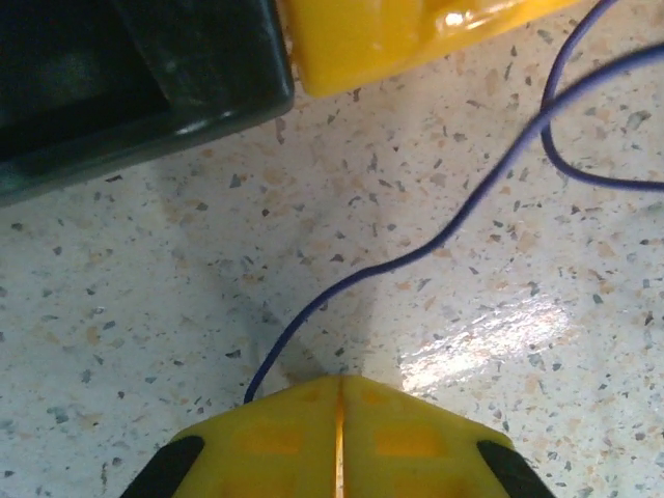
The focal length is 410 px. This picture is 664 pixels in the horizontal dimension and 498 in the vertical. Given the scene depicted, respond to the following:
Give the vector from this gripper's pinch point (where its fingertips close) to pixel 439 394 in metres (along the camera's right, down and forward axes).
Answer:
(0.024, 0.001, 0.002)

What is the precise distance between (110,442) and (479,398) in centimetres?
8.5

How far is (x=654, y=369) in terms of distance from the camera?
101 millimetres

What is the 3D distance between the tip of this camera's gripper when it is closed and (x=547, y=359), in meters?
0.052

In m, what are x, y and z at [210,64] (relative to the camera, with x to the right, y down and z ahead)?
(-0.014, -0.020, 0.045)

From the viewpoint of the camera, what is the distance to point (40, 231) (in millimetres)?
80

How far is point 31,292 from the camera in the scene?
0.082 meters

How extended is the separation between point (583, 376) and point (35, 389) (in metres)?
0.126

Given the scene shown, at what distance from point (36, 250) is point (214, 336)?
0.039 m

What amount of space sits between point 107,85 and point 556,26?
0.088 metres

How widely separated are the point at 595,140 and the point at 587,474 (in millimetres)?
84

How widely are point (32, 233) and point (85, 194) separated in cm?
1.3

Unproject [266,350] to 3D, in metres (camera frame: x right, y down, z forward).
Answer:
(-0.015, 0.022, 0.089)

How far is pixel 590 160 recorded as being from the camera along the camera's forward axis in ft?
0.298

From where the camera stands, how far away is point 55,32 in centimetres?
4.0

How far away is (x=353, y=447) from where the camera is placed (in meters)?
0.061

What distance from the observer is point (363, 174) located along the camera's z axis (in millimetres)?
86

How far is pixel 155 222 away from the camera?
8.2cm

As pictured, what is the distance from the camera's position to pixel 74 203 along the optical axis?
3.15 inches

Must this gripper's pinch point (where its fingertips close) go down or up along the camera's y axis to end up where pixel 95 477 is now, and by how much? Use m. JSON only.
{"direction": "down", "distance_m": 0.017}

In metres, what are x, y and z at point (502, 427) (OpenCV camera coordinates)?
(0.042, 0.044, 0.099)

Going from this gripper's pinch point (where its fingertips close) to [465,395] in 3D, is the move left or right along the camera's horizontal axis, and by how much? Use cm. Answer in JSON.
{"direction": "right", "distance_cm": 3.1}
